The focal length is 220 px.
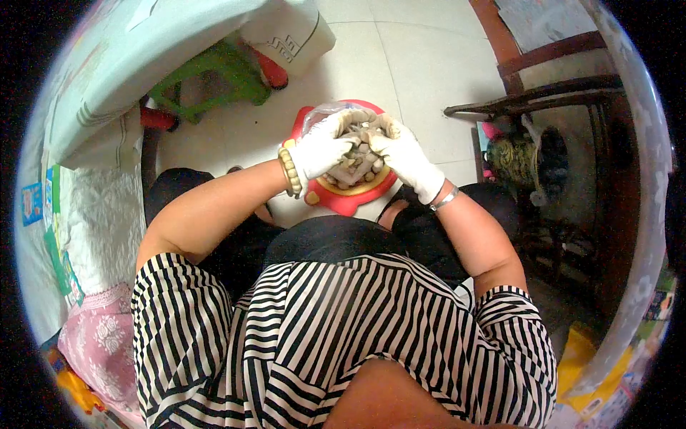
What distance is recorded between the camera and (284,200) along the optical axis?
67.3 cm

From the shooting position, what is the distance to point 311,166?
0.931 ft

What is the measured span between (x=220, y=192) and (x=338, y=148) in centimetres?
16.7

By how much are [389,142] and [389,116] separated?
4.8 centimetres

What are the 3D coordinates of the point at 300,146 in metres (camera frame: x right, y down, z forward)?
(-0.068, -0.103, 0.281)

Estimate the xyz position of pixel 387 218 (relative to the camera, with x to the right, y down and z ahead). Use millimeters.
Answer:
(116, -12, 667)

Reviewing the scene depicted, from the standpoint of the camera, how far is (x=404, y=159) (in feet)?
1.024

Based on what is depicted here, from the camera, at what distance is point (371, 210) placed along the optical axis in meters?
0.697

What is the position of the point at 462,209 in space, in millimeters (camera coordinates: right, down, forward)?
(173, -19, 303)

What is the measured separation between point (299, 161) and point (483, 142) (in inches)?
28.87

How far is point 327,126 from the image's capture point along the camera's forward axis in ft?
0.932

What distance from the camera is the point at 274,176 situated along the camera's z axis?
0.268m

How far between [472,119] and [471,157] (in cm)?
15.7

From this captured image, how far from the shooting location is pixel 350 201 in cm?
65.5

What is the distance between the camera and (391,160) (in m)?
0.315

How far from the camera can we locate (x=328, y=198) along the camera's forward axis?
2.128ft
